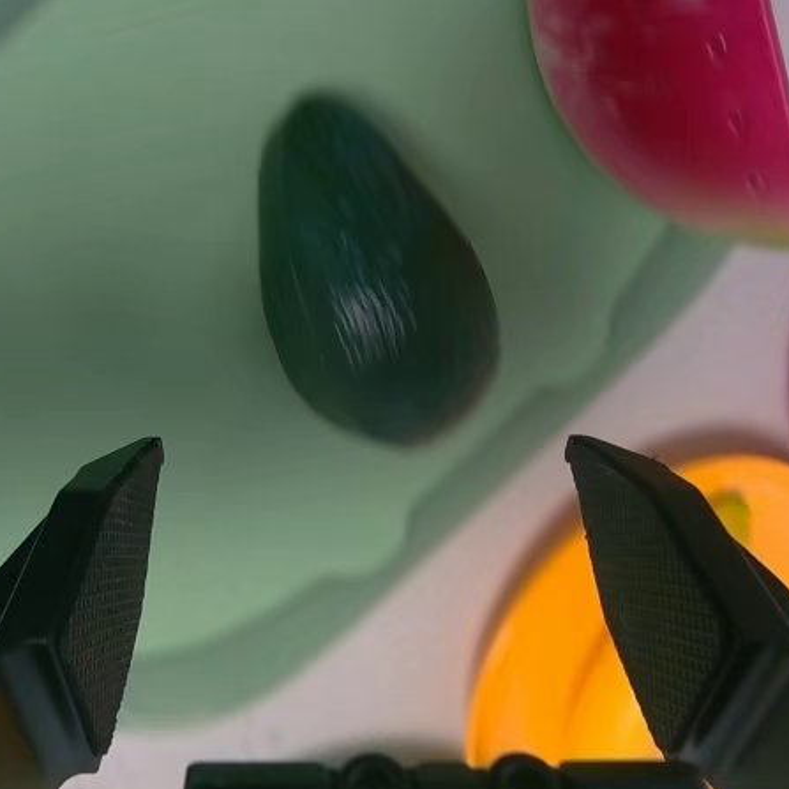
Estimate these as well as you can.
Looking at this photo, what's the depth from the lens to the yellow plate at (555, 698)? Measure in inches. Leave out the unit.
11.1
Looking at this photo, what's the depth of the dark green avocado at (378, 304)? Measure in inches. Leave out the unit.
6.9
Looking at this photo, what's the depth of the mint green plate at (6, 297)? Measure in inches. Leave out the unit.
7.3
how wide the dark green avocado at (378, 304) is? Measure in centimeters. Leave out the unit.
5.8
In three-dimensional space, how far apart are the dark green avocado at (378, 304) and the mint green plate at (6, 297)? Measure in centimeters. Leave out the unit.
10.0
